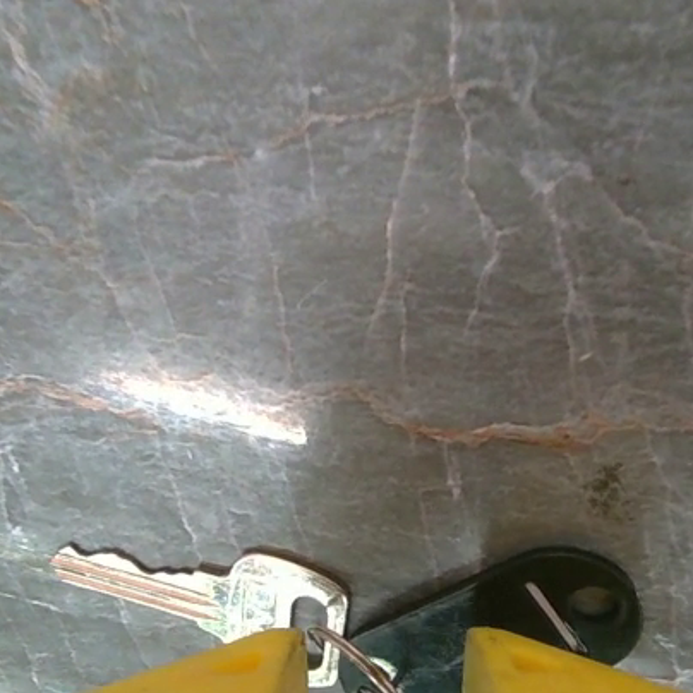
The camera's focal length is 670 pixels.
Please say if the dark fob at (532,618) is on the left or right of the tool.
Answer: Right
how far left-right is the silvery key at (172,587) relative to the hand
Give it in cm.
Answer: Left: 3.6 centimeters
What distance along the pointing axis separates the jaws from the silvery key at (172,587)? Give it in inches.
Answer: Approximately 0.8 inches
